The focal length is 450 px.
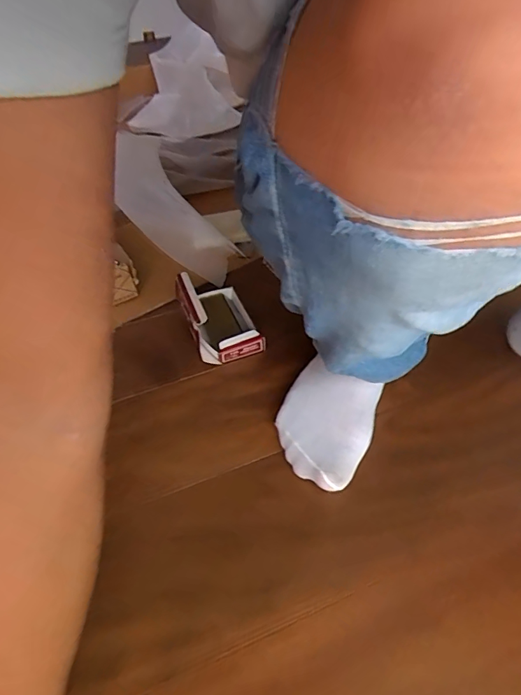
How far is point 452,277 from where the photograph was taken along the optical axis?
0.162 m

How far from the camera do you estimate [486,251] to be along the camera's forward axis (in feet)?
0.495

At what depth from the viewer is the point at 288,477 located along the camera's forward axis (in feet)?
1.517

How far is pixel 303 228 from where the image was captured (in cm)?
18.6

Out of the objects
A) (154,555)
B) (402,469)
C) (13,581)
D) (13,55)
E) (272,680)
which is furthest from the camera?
(402,469)

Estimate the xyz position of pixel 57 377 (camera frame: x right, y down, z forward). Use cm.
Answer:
(-9.7, 1.4, 21.3)

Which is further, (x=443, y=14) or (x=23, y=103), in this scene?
(x=23, y=103)

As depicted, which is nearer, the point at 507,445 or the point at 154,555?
the point at 154,555

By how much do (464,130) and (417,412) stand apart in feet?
1.438

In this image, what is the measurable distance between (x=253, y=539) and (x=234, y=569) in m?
0.031

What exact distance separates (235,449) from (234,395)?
0.079 meters

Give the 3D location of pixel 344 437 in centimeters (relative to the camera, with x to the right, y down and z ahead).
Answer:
(8.4, 9.0, 45.5)

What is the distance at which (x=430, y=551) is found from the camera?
0.397 meters

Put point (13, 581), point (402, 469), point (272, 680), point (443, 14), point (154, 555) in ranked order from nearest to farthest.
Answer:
point (443, 14) → point (13, 581) → point (272, 680) → point (154, 555) → point (402, 469)

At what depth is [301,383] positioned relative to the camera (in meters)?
0.525

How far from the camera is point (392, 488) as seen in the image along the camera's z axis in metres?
0.446

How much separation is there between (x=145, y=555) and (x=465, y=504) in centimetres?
30.0

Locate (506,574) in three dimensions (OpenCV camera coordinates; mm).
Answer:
(204, 188, 381)

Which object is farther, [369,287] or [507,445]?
[507,445]

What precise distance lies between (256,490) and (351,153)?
37.5 centimetres

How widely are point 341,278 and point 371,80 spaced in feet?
0.253

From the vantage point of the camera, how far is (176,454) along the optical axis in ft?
1.600

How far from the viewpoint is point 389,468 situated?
0.462 m
